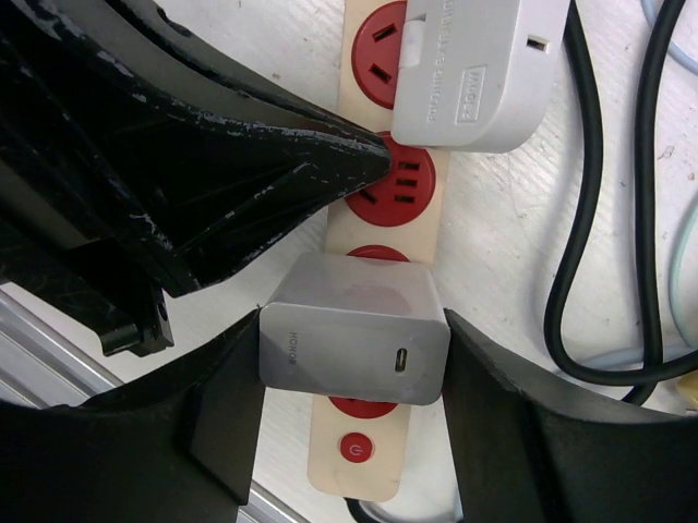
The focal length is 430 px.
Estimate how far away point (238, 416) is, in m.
0.111
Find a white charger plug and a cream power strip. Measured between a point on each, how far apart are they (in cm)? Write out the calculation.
White charger plug: at (354, 338), depth ~ 12.2 cm
Cream power strip: at (376, 471), depth ~ 20.1 cm
Offset in the image plane ~ 7.7 cm
Depth offset = 20.1 - 12.2 = 7.9 cm
Straight-line distance = sqrt(offset in the image plane**2 + depth offset**2) = sqrt(7.7**2 + 7.9**2) = 11.0 cm
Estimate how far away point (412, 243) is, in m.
0.171
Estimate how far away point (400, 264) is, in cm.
16.8
